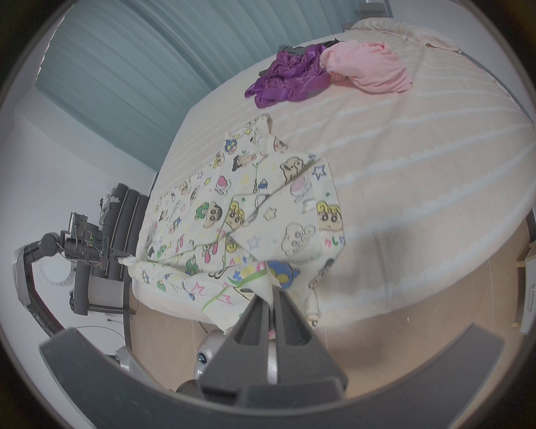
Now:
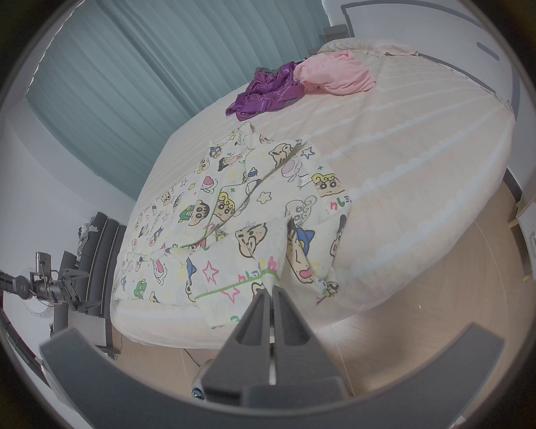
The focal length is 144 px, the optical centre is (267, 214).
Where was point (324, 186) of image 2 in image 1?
[325, 218]
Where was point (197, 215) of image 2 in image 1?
[210, 217]
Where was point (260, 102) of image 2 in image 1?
[281, 90]
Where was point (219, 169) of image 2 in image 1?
[233, 169]
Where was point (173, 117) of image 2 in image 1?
[193, 89]
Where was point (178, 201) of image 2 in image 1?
[194, 194]
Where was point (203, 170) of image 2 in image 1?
[218, 166]
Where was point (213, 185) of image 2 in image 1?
[226, 187]
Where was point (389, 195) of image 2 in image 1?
[386, 242]
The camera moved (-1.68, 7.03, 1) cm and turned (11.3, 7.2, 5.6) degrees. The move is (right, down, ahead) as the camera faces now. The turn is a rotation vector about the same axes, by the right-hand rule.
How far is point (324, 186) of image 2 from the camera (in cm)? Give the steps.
In image 1: (325, 218)
Lens distortion: small
With the camera's turn undone = (325, 218) rotated by (-11.3, -7.2, -5.6) degrees = (307, 241)
Shift in y = 241 - 186 = 55 px
Pixels from centre = 241 - 214 = 27 px
Depth = (focal length · move down - pixels from centre · move ahead) / shift = (144 · 7.03 - 27 · 1) / 55 = (1012.32 - 27) / 55 = 985.32 / 55 = 17.9 cm
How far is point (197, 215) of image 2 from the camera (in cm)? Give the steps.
In image 1: (210, 217)
Lens distortion: small
With the camera's turn undone = (210, 217) rotated by (-11.3, -7.2, -5.6) degrees = (188, 254)
Shift in y = 254 - 215 = 39 px
Pixels from centre = 254 - 214 = 40 px
Depth = (focal length · move down - pixels from centre · move ahead) / shift = (144 · 7.03 - 40 · 1) / 39 = (1012.32 - 40) / 39 = 972.32 / 39 = 24.9 cm
